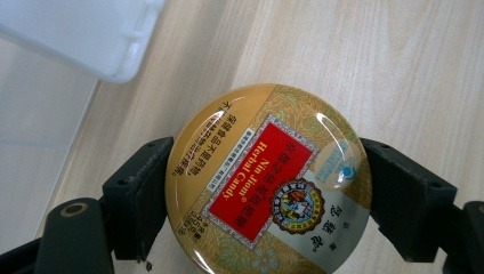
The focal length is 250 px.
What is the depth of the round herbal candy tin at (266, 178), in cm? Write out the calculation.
Real span: about 6.6 cm
Edges: (167, 178), (370, 178)
Apparent span = 370 - 167 = 203 px
Distance = focal length * real span / apparent span = 250 * 6.6 / 203 = 8.1 cm
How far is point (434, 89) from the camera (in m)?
0.132
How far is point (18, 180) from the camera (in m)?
0.115
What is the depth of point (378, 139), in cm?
12.7
